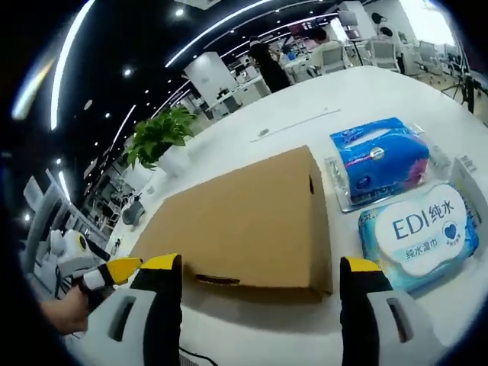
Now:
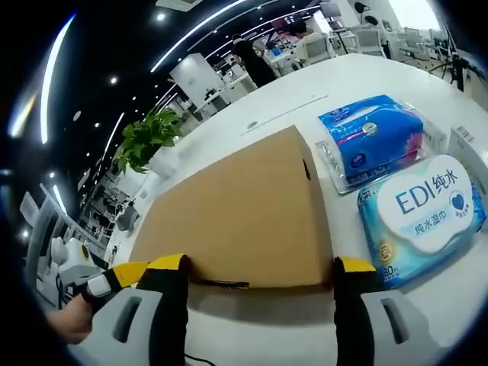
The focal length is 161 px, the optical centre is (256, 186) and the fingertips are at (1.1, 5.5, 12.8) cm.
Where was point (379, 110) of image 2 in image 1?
[388, 134]
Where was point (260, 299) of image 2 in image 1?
[259, 305]
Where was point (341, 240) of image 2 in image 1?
[340, 255]
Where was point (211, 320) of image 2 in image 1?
[212, 321]
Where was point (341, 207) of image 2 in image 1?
[343, 223]
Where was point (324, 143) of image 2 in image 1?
[333, 160]
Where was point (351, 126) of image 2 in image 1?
[360, 149]
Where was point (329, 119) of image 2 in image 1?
[339, 138]
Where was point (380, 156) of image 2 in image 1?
[384, 179]
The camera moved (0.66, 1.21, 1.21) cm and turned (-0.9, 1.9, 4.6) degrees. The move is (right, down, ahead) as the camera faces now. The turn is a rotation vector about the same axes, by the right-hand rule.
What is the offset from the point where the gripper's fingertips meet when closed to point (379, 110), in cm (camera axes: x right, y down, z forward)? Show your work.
In image 1: (388, 134)
Lens distortion: too large to triangulate
Depth ≈ 14.0 cm
Right of the camera ≈ 15.4 cm
Down from the camera ≈ -9.6 cm
Offset = (right, down, depth) - fingertips = (15.4, -9.6, 14.0) - (1.1, 5.5, 12.8) = (14.3, -15.1, 1.2) cm
Between the fingers? no
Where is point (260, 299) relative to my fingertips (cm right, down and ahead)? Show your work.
In image 1: (259, 305)
Lens distortion: too large to triangulate
Depth ≈ 15.2 cm
Right of the camera ≈ 0.5 cm
Down from the camera ≈ 13.0 cm
Offset = (right, down, depth) - fingertips = (0.5, 13.0, 15.2) - (1.1, 5.5, 12.8) = (-0.6, 7.5, 2.4) cm
Between the fingers? no
